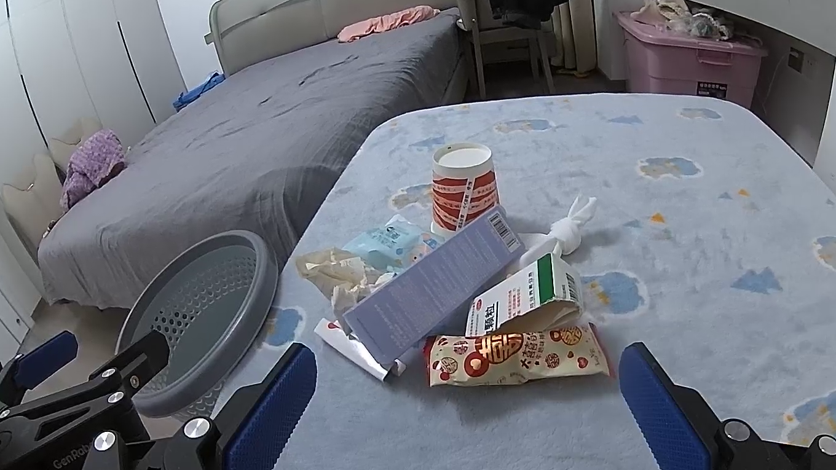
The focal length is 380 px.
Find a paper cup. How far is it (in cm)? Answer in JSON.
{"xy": [464, 180], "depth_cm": 32.0}
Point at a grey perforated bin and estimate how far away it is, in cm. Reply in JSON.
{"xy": [211, 297], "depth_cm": 47.0}
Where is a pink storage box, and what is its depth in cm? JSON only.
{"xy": [666, 61], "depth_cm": 101.1}
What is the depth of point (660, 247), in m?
0.317
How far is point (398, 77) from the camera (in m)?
0.878
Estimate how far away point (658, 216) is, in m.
0.350
